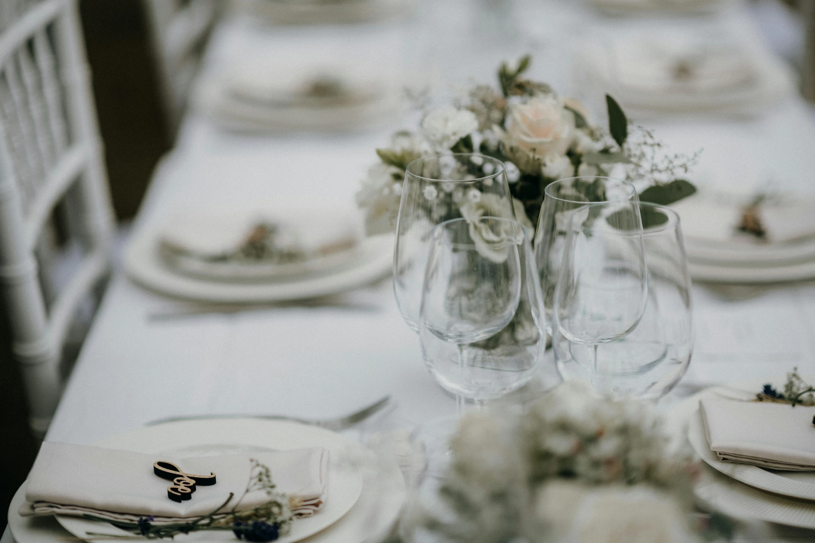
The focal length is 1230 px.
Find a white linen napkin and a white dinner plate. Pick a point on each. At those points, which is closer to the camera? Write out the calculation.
White linen napkin: pixel (147, 491), depth: about 91.7 cm
White dinner plate: pixel (254, 292), depth: about 125.6 cm
Compare the depths: 91.7 < 125.6
Closer: white linen napkin
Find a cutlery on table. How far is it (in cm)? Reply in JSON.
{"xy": [311, 422], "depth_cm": 103.6}
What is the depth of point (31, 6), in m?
1.522
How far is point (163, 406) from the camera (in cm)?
108.8
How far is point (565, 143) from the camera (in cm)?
106.4
